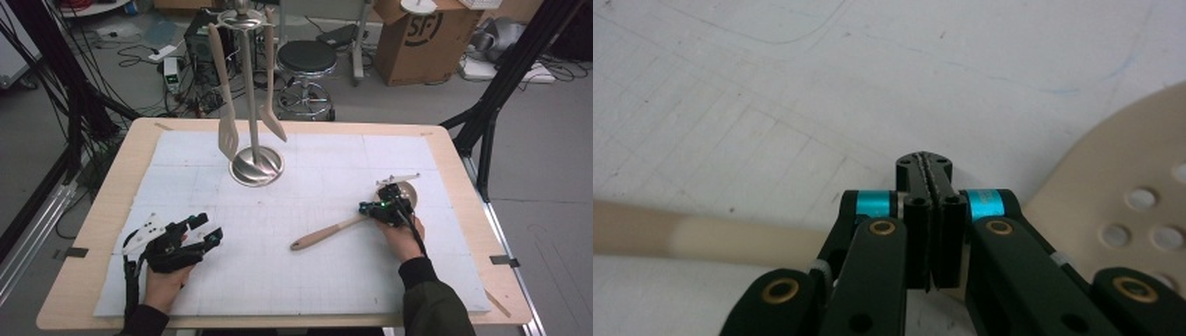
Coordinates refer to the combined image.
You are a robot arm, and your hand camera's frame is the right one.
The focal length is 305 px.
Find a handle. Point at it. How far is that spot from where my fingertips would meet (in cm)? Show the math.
Where the fingertips would meet: at (914, 185), depth ≈ 11.2 cm
Handle: at (698, 237), depth ≈ 11.9 cm
Forward = object depth − fingertip depth = 11.9 − 11.2 = 0.7 cm
Right of the fingertips ≈ -8.4 cm
Down from the fingertips ≈ 2.1 cm
Straight-line distance = √(forward² + right² + down²) = √(0.7² + (-8.4)² + 2.1²) = 8.7 cm
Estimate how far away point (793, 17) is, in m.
0.164
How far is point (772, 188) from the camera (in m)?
0.125
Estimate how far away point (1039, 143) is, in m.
0.112
